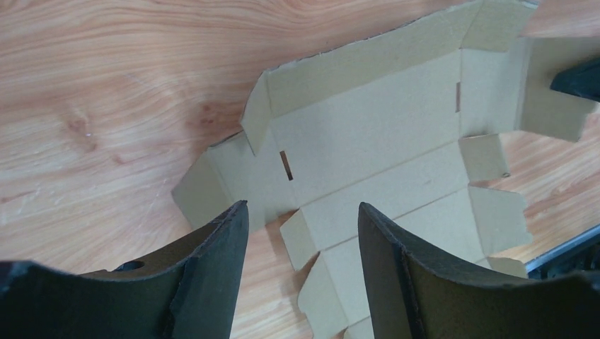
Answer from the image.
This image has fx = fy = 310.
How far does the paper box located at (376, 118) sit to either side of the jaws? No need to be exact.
right by 7 cm

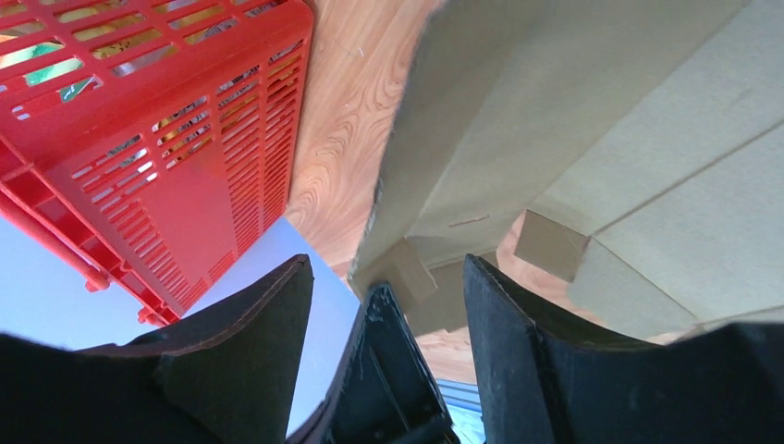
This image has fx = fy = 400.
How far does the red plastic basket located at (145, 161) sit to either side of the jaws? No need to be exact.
left by 15 cm

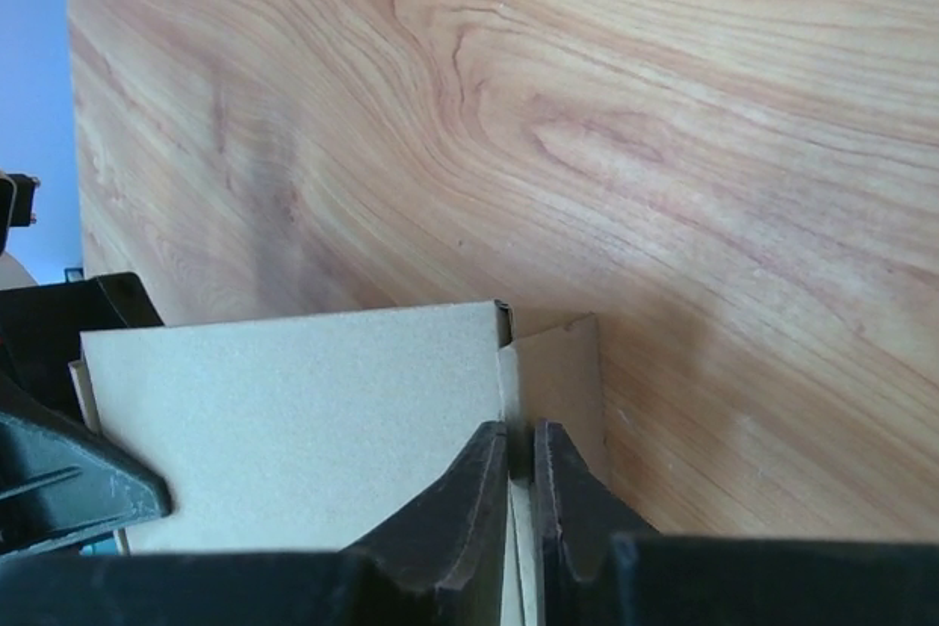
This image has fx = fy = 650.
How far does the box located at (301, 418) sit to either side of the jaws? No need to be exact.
left by 6 cm

